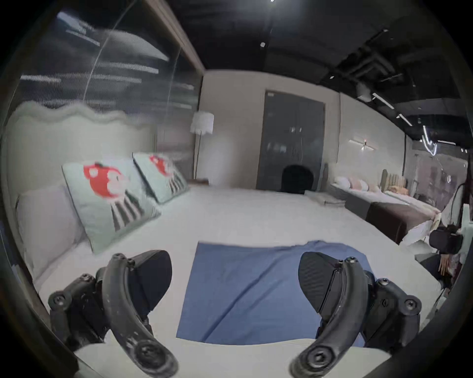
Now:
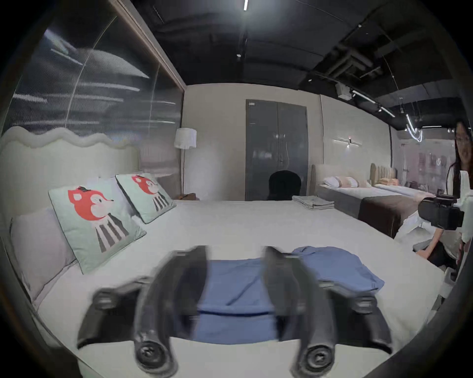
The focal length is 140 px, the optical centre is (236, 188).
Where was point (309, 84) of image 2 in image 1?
[330, 81]
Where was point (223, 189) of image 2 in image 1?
[236, 177]
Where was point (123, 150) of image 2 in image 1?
[140, 130]
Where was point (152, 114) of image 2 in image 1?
[170, 96]
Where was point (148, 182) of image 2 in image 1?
[165, 164]
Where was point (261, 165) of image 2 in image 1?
[275, 157]
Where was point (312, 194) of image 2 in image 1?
[323, 191]
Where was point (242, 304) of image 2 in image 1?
[258, 289]
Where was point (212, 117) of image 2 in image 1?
[230, 104]
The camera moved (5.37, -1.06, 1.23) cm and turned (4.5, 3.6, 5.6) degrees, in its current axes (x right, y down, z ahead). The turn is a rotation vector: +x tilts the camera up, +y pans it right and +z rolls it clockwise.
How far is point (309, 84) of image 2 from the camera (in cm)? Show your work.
In image 1: (330, 81)
Lens distortion: too large to triangulate
Depth by eye ~ 261.8 cm
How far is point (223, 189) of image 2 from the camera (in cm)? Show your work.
In image 1: (236, 177)
Lens distortion: small
With the camera's turn undone = (236, 177) rotated by (-4.5, -3.6, -5.6) degrees = (227, 188)
Parallax in x = 227 - 223 = 4 px, too small to triangulate
Depth by eye ~ 293.7 cm
